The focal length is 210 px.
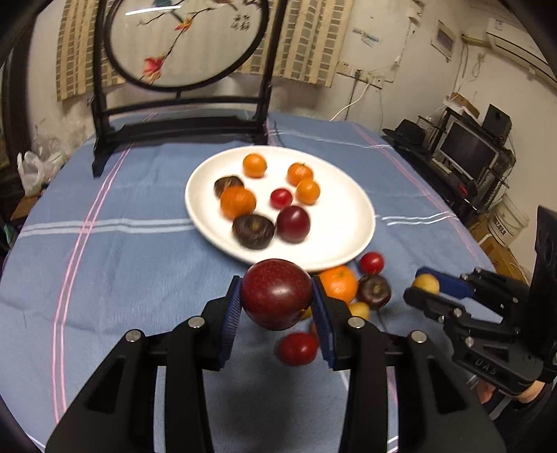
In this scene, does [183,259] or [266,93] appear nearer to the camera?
[183,259]

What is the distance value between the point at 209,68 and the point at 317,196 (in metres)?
0.310

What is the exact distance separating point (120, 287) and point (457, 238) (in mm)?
576

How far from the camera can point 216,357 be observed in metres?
0.063

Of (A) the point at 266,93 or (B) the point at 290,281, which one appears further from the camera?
(A) the point at 266,93

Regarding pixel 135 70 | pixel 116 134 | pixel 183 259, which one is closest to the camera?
pixel 183 259

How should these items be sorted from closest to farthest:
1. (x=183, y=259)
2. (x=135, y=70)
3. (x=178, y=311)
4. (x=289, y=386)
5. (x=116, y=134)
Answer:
(x=289, y=386) < (x=178, y=311) < (x=183, y=259) < (x=135, y=70) < (x=116, y=134)

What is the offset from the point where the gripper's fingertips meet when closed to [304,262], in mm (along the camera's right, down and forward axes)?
(33, 2, 106)

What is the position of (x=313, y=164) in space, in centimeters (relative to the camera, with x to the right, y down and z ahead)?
(6.9, -11.4, 36.5)

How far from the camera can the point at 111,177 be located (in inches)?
11.36

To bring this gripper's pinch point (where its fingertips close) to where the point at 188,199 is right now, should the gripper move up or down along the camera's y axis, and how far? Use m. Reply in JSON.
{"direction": "up", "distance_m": 0.069}

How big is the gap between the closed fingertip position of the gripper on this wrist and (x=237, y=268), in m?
0.102

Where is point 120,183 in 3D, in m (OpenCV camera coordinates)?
(-0.257, -0.077, 0.282)

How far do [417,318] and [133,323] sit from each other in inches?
12.56

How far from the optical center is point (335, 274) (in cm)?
20.1

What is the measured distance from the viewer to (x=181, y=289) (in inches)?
7.63

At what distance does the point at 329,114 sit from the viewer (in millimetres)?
1101

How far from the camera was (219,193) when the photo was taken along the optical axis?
0.909 feet

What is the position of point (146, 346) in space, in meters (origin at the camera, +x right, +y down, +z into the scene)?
(-0.051, 0.046, 0.063)

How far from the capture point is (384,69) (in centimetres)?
91.4

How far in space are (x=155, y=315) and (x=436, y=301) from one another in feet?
0.789

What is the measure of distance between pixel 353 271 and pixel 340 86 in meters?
1.167

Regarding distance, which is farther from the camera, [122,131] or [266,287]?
[122,131]

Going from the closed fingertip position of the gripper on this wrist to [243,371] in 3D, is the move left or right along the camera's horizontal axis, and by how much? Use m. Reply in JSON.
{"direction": "left", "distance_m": 0.026}

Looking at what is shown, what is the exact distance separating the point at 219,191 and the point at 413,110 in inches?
61.80

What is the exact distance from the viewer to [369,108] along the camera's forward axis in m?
1.099

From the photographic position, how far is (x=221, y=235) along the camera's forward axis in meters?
0.239
